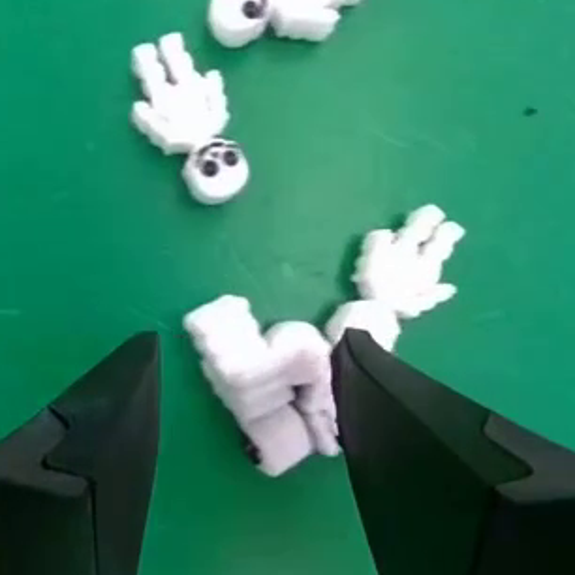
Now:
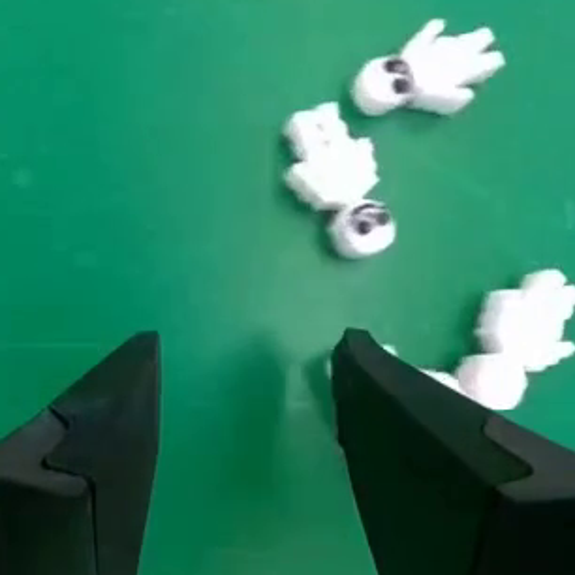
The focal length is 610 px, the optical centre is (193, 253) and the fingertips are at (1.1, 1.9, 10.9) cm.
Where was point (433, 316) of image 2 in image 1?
[309, 262]
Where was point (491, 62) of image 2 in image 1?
out of view
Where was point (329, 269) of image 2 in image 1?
[189, 216]
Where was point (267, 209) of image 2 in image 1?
[124, 154]
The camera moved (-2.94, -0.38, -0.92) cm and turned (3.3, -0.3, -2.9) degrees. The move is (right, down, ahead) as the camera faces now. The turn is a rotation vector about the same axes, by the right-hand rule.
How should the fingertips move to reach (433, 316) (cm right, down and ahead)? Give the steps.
In image 1: (309, 262)
Lens distortion: small
Without the rotation = (309, 262) rotated by (-3.3, 0.3, 2.9) degrees = (311, 303)
Disparity in x = 311 - 433 = -122 px
Pixels from centre = 311 - 193 = 118 px
Depth = (focal length * move right - pixels from centre * move ahead) / disparity = (610 * (-2.94) - 118 * (-0.92)) / (-122) = (-1793.4 - (-108.56)) / (-122) = -1684.84 / (-122) = 13.8 cm
Right of the camera = (x - centre x) * depth / focal length = (433 - 193) * 13.8 / 610 = 5.4 cm
Down from the camera = (y - centre y) * depth / focal length = (316 - 253) * 13.8 / 610 = 1.4 cm
Offset = (right, down, depth) - fingertips = (5.4, 1.4, 13.8) - (1.1, 1.9, 10.9) = (4.3, -0.5, 2.9) cm
Between the fingers? no
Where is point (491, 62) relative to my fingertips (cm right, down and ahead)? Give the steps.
In image 1: out of view, so can't triangulate
Depth ≈ 14.0 cm
Right of the camera = (x - centre x) * depth / focal length = (491 - 193) * 14.0 / 610 = 6.8 cm
Down from the camera = (y - centre y) * depth / focal length = (62 - 253) * 14.0 / 610 = -4.4 cm
Offset = (right, down, depth) - fingertips = (6.8, -4.4, 14.0) - (1.1, 1.9, 10.9) = (5.7, -6.3, 3.1) cm
Between the fingers? no
